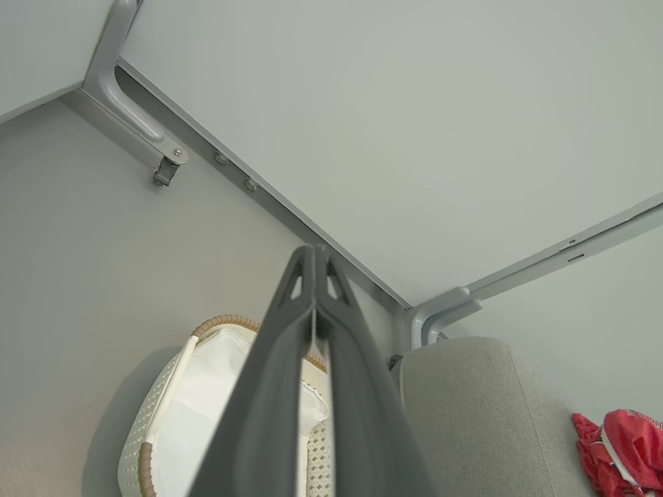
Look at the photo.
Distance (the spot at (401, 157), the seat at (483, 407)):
0.496 m
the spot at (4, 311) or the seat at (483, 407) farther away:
the seat at (483, 407)
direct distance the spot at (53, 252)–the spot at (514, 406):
0.771 m
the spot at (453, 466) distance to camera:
0.539 m
